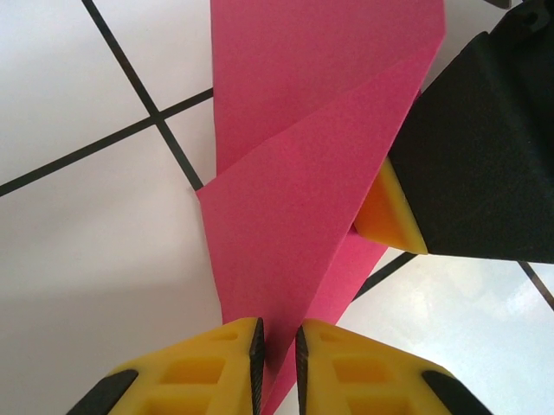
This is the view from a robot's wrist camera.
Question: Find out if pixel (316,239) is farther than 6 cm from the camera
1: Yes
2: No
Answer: 1

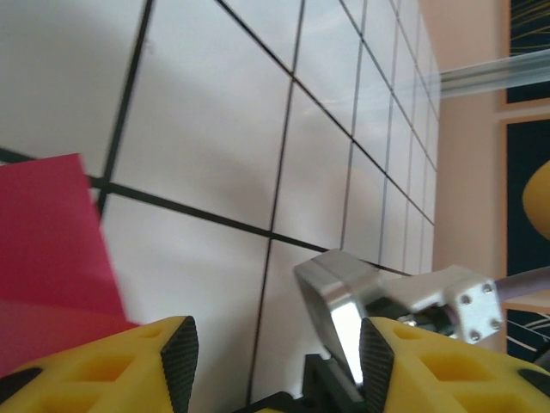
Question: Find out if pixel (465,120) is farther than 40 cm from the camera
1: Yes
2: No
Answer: 1

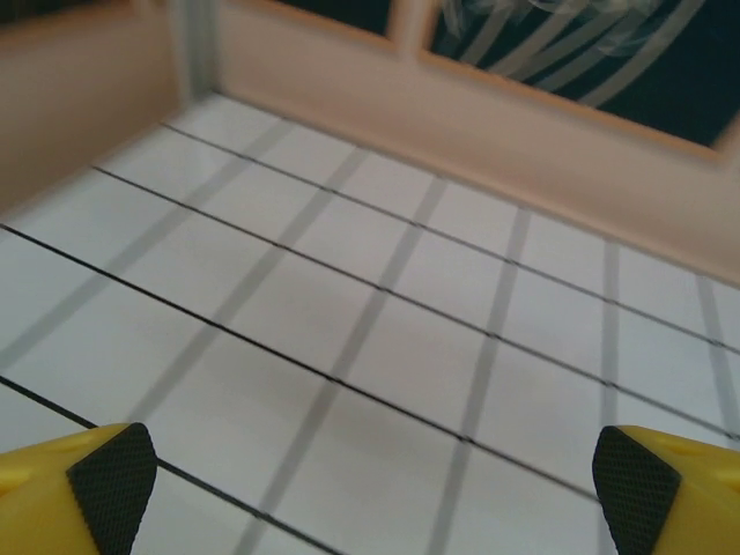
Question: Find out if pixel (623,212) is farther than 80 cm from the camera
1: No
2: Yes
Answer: 1

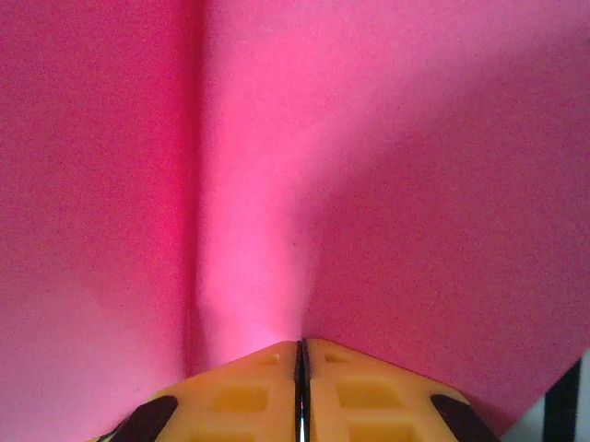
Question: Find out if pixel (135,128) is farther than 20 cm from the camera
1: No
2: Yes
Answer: 1

